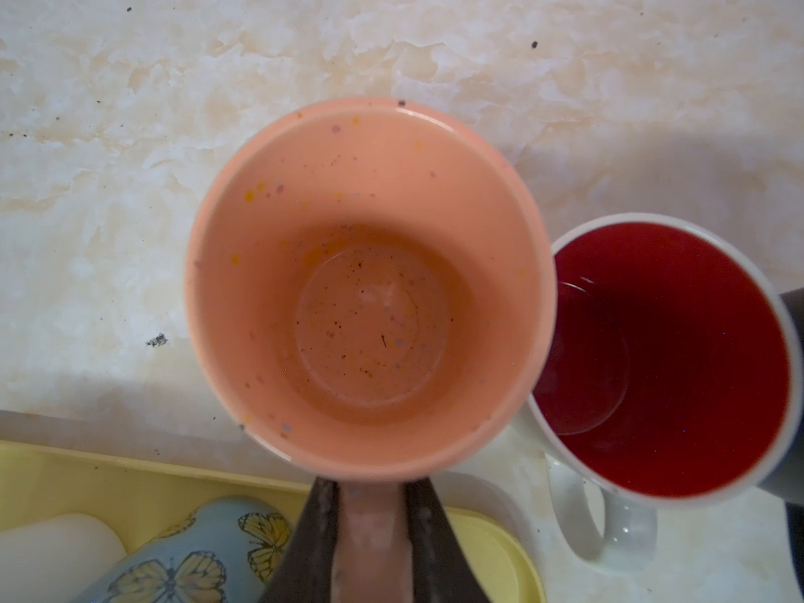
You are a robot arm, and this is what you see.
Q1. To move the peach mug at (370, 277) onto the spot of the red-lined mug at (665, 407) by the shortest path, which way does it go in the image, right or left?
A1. right

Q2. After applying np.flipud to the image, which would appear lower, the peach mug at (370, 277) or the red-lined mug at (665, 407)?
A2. the peach mug

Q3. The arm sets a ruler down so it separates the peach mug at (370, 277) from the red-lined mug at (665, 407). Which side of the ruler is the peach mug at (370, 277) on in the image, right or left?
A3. left

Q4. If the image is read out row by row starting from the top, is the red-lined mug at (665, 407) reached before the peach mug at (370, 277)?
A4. no

